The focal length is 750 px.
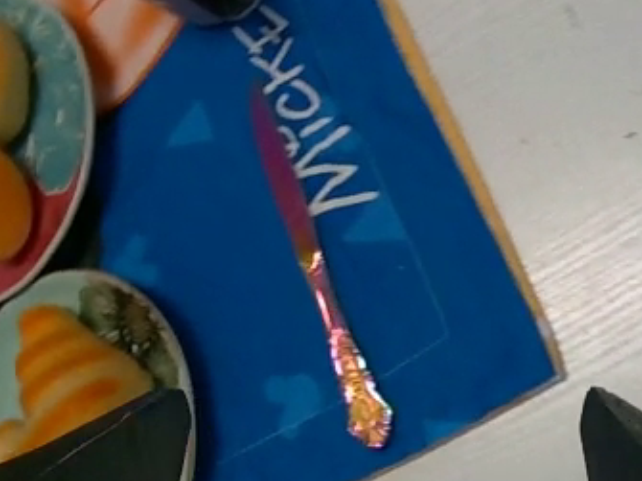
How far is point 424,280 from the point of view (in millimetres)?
380

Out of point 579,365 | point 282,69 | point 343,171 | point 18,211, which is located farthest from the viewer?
point 18,211

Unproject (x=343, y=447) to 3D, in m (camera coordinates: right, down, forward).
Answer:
(0.012, 0.109, 0.387)

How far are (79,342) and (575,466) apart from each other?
0.286 meters

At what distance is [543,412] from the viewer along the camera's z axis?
13.33 inches

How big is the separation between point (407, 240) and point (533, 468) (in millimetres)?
131

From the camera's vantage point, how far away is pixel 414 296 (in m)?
0.382

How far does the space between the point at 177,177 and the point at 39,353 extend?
131 millimetres

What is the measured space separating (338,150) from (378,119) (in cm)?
2.8

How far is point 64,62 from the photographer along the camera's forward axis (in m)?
0.517

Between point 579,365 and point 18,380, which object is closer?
point 579,365

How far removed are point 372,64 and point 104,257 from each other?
8.28 inches

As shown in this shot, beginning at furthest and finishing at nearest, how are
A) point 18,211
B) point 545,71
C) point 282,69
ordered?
point 18,211
point 282,69
point 545,71

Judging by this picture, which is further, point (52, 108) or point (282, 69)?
point (52, 108)

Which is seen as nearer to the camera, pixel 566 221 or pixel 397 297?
pixel 566 221

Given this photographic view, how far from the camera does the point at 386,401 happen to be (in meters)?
0.379

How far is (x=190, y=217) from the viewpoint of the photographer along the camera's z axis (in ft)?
1.528

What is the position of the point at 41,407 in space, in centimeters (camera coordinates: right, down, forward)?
(-15.5, 9.4, 43.0)

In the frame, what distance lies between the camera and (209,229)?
45.7 cm

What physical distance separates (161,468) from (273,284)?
0.950ft

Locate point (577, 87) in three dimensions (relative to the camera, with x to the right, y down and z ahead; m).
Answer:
(0.124, -0.074, 0.358)

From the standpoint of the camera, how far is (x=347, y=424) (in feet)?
1.275

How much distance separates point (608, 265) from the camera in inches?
13.20
